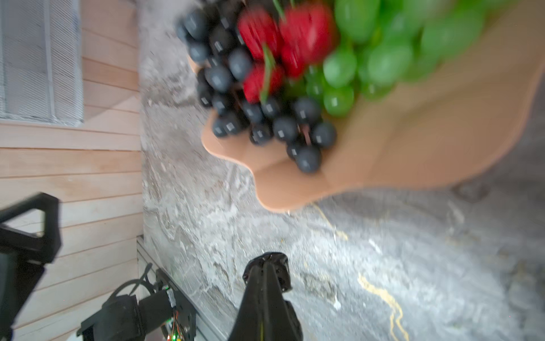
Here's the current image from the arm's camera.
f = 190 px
| measured distance the spot at [383, 140] to the spot at [400, 137] (mm) | 9 |
| depth diff the spot at [391, 88] - the spot at [373, 30] (mm) | 25 |
| the spot at [267, 26] depth (from camera) (mm) | 119 |
| distance from camera to the spot at [400, 137] (mm) | 102 |
| more remote of the spot at [48, 251] and the spot at [383, 140] | spot at [48, 251] |
| the spot at [258, 17] camera distance (mm) | 120 |
| the spot at [258, 17]–the spot at [373, 30] distance (mm) | 68 |
